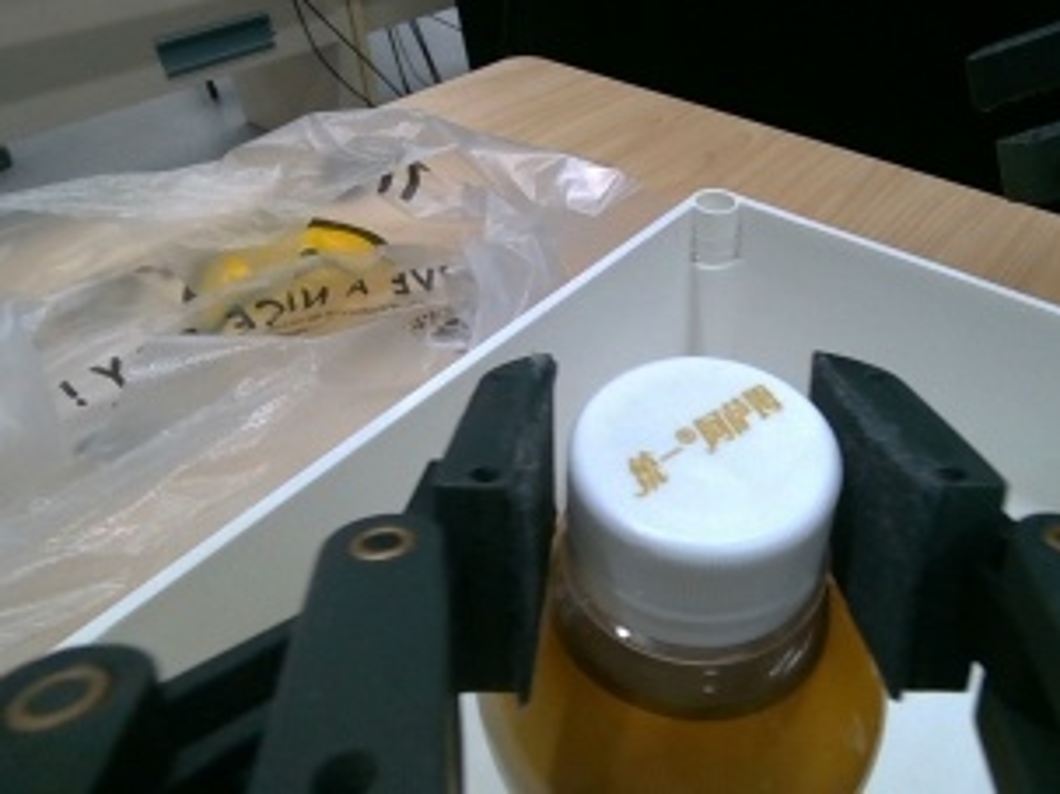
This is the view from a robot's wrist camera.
Quick check: width of the white cap? Answer in inches. Answer: ~1.1 inches
